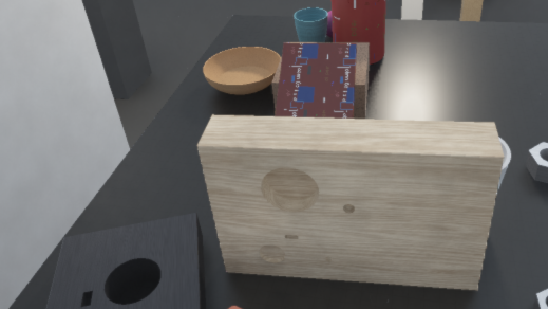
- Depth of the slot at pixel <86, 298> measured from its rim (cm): 0.8
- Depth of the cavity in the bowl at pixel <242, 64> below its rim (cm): 2.3
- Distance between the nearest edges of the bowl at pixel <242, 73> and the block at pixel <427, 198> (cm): 22.4
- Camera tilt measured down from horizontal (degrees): 38
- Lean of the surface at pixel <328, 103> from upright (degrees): 58
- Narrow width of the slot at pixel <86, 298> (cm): 0.7
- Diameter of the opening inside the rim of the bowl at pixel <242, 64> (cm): 10.2
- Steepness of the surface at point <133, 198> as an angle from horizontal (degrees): 0
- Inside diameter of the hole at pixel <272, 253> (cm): 2.2
